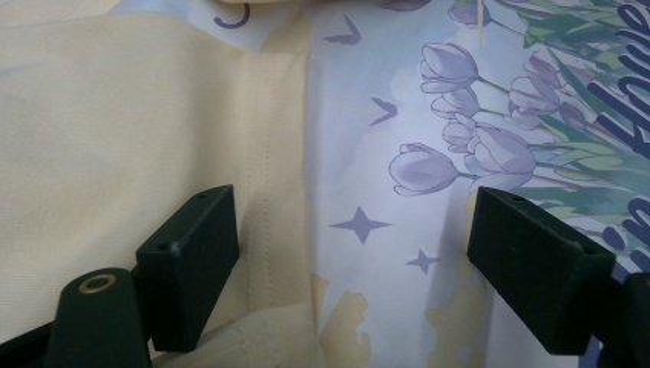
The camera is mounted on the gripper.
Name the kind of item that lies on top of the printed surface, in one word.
Cloth
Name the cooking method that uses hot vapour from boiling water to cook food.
Steaming
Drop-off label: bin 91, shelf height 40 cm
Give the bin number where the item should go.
Bin 91
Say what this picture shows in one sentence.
A gripper's two black fingers are above a cream-coloured cloth with a stitched edge, which lies on a pale surface printed with purple tulips and stars.
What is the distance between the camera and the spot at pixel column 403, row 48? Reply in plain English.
13.9 cm from the camera.
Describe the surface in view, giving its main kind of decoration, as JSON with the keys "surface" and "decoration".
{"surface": "printed sheet", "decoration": "flowers"}
